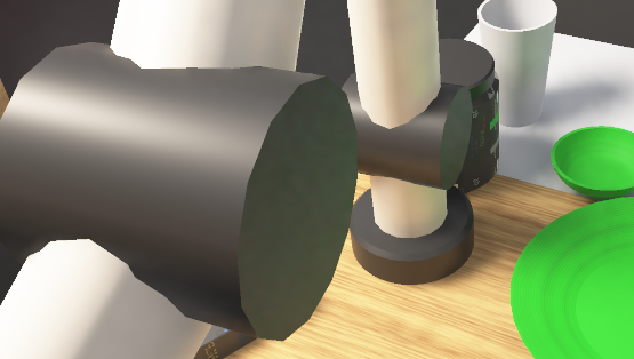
[request] Tell me how far into the scene the cup seen at column 519, row 52 sits, measured from the camera.
[reply] 794 mm.
[request] The spot at column 391, row 133: less than 330 mm from camera? (yes/no)
[reply] No.
[request] how far away is the bowl seen at column 603, row 161 from the camera in this shot
[reply] 800 mm.
[request] How far is the spot at column 249, row 70 from the bowl seen at column 603, row 161?
[reply] 607 mm.
[request] Assess if the spot at column 417, row 165 is at a larger distance from the camera than the spot at column 11, row 271. (yes/no)
[reply] No.
[request] What distance is the spot at column 47, row 166 from the camera at?
[reply] 249 mm.
